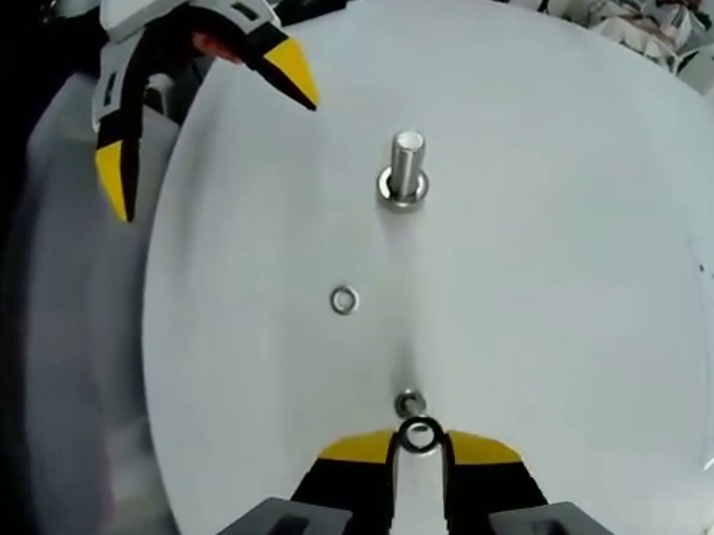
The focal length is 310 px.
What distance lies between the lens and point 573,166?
0.735 ft

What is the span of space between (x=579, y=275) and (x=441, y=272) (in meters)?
0.12

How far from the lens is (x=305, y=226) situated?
0.22 m

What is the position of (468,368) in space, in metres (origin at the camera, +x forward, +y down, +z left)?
(0.185, 0.067, -0.073)

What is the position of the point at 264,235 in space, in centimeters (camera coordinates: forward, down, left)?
(22.5, -2.5, 7.1)

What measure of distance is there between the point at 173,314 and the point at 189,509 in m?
0.17

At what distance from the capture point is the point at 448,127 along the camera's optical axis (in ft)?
0.79

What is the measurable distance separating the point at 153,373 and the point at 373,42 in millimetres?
399

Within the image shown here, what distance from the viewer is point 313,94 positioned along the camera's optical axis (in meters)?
0.15

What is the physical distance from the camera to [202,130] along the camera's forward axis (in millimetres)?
268

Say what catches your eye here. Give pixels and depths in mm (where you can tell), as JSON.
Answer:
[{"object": "small washer", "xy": [422, 435]}, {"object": "small upright bolt", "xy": [409, 404], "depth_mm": 179}]

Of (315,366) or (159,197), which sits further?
(159,197)

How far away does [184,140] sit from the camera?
0.878ft

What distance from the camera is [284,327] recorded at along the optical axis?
8.04 inches

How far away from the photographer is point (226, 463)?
180mm

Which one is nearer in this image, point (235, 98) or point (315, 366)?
point (315, 366)

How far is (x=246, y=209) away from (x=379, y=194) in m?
0.11

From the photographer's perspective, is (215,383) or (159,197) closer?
(215,383)
